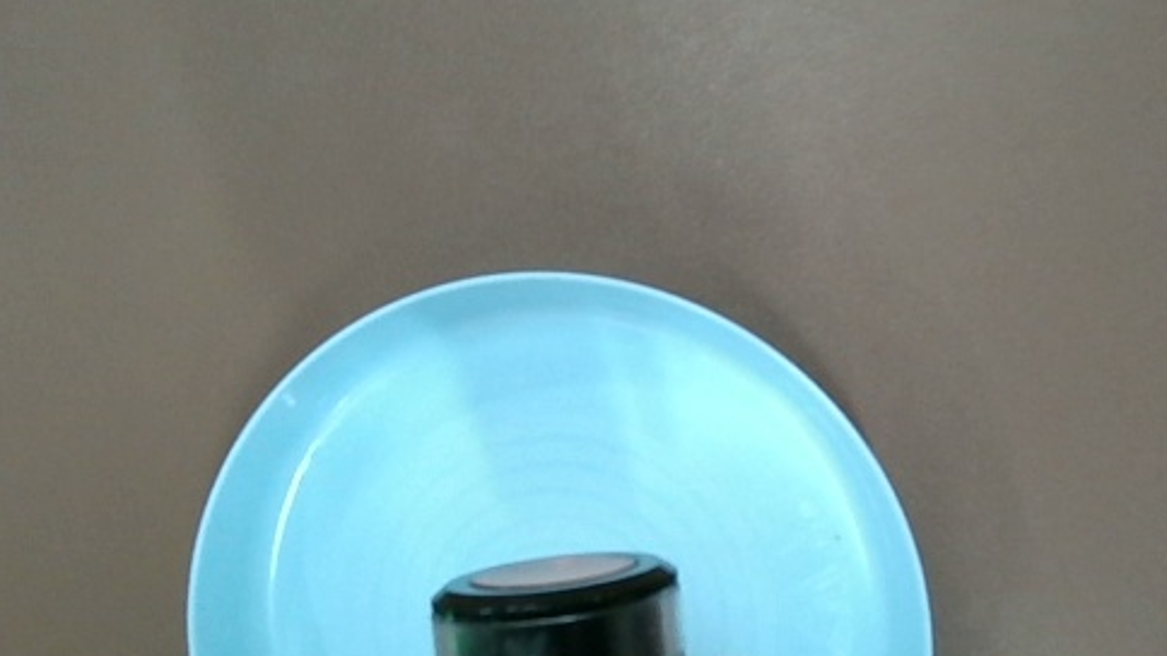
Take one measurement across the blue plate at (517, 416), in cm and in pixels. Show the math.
True size ≈ 17.6 cm
Edge pixels: (199, 537), (913, 542)
Size in the image = √((913 − 199)² + (542 − 537)²) = 714 px
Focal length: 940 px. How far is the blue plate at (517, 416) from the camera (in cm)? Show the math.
Distance = focal length × true size ÷ size in the image = 940 × 17.6 ÷ 714 = 23.2 cm
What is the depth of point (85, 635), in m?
0.26
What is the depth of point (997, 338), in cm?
23.0
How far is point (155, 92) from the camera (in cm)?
24.1
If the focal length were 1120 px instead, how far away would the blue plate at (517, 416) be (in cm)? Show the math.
Distance = focal length × true size ÷ size in the image = 1120 × 17.6 ÷ 714 = 27.6 cm
